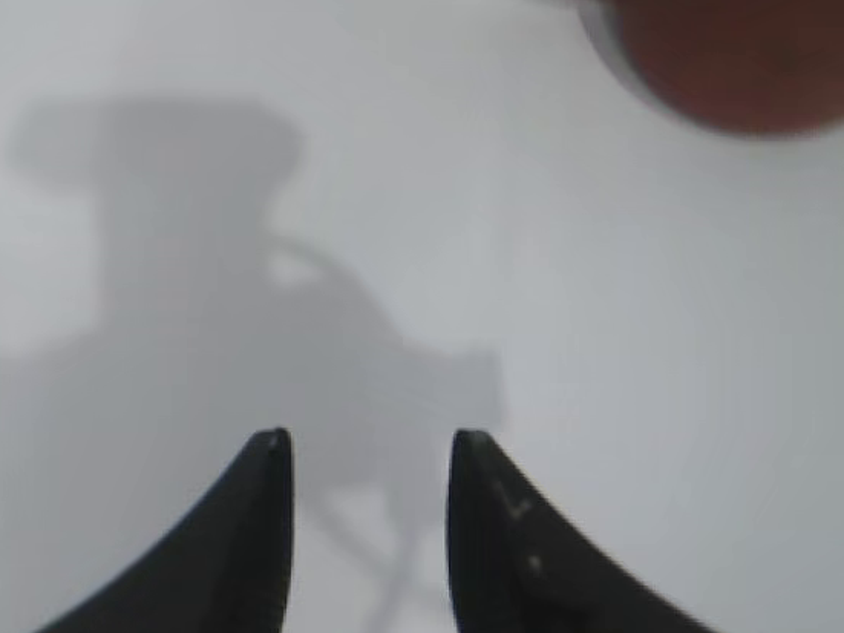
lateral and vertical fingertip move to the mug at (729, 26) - Right 9 cm and up 7 cm
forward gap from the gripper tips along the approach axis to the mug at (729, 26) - 11 cm
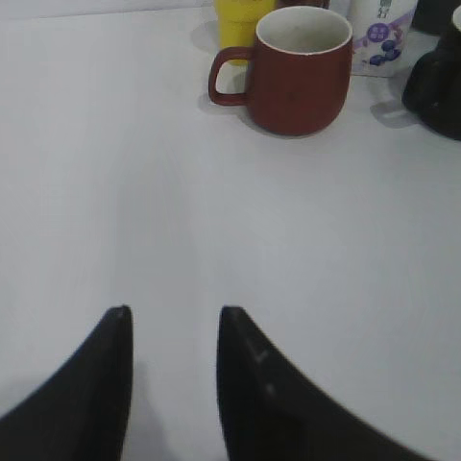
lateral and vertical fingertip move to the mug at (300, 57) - Right 10 cm and up 6 cm
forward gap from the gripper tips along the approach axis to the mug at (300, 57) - 29 cm
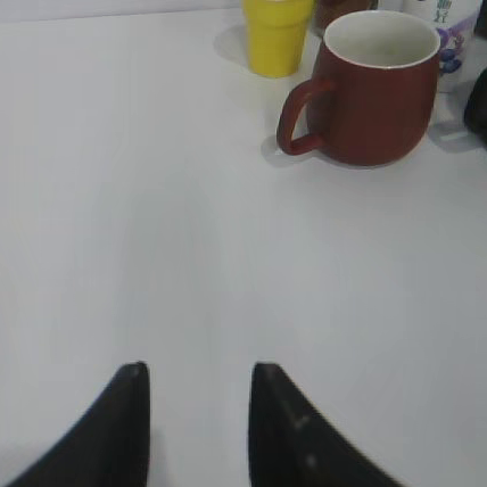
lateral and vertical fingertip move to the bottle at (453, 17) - Right 20 cm and up 9 cm
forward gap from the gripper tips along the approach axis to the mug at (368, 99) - 29 cm
